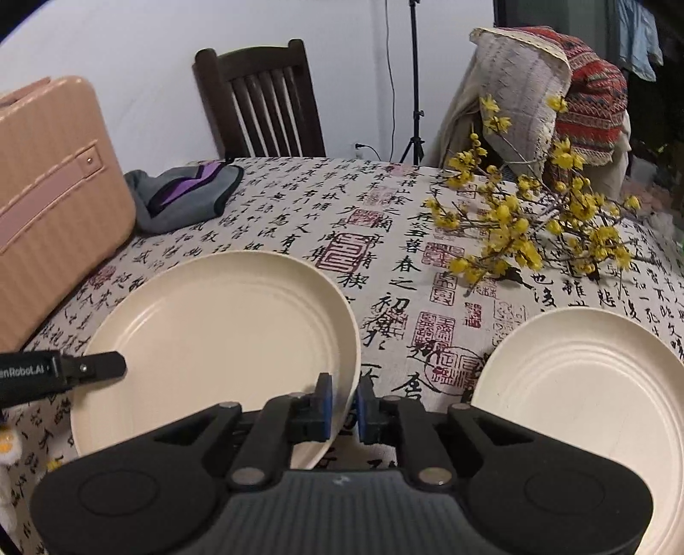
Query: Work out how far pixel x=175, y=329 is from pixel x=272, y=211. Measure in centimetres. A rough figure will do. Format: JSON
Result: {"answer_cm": 19}
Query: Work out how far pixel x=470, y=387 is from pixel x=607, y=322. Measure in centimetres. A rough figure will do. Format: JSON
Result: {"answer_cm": 12}
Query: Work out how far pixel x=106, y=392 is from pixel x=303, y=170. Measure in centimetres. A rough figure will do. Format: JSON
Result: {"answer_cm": 38}
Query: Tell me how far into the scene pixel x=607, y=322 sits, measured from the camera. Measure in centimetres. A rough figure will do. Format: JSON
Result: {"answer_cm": 17}
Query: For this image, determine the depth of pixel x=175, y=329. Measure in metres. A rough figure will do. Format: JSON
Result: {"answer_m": 0.20}
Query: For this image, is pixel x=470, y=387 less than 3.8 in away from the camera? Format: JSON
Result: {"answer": false}
